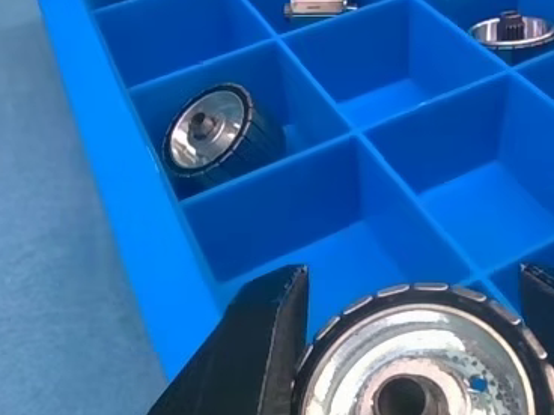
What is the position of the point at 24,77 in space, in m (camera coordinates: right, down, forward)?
(-0.114, -0.059, 0.289)

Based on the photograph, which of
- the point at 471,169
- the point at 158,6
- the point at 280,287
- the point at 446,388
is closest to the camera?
the point at 446,388

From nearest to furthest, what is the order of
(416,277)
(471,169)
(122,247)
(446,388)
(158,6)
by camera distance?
1. (446,388)
2. (122,247)
3. (416,277)
4. (471,169)
5. (158,6)

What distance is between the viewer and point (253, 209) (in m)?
0.17

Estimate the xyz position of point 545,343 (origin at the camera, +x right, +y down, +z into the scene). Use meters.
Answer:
(0.044, 0.022, 0.092)

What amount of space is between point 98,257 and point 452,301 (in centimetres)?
14.3

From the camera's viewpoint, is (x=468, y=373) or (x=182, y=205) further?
(x=182, y=205)

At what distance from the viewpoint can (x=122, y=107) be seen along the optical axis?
0.541 feet

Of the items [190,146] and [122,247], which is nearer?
[122,247]

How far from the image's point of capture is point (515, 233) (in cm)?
16.9

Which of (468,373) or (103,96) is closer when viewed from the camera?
(468,373)

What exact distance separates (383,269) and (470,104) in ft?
0.18

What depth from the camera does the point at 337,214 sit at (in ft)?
0.58

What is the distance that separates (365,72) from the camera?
218 mm

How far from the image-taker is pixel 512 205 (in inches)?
6.95

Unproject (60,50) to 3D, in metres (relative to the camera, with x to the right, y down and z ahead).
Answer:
(-0.065, -0.048, 0.191)

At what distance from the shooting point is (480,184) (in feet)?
0.61

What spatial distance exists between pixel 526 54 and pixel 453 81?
2.6 centimetres

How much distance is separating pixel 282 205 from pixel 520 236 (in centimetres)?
7.1

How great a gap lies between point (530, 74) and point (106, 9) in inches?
5.96

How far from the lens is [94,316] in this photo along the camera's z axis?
18.7cm

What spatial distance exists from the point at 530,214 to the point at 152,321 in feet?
0.39

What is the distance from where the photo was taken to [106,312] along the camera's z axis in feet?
0.61
